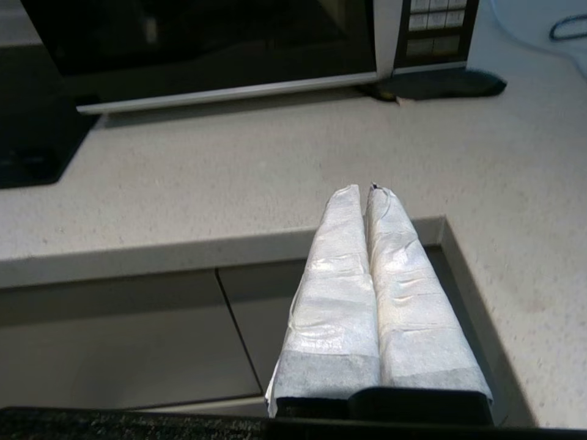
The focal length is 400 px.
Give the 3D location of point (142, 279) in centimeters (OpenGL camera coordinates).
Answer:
(-14.0, -5.5, -37.7)

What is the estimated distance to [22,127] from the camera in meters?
0.523

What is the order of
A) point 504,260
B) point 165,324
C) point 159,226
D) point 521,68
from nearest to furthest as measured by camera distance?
point 504,260 → point 159,226 → point 165,324 → point 521,68

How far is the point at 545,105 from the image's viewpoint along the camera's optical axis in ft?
1.525

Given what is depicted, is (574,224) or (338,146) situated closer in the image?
(574,224)

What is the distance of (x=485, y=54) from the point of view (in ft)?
1.910

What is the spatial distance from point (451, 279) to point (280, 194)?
179 mm

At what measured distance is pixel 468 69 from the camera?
49.8 cm

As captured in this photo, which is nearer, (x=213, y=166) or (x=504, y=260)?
(x=504, y=260)

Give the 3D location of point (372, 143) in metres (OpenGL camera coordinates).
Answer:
(0.088, 0.086, -0.438)

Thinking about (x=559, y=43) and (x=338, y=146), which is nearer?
(x=338, y=146)

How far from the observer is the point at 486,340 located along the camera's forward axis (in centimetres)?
27.2

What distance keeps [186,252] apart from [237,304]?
0.092m

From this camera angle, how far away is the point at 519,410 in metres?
0.232

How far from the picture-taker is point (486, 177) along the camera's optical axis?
37.6cm

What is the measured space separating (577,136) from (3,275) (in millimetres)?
583

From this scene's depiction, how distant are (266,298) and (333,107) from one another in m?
0.257

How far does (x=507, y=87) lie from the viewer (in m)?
0.507

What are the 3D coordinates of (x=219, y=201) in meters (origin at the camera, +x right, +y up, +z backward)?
(-0.071, 0.018, -0.386)

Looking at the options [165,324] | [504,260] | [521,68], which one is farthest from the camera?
[521,68]

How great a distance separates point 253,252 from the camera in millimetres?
354

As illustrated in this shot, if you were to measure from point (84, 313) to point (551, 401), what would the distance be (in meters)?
0.401

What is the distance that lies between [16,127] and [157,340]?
33.1 centimetres
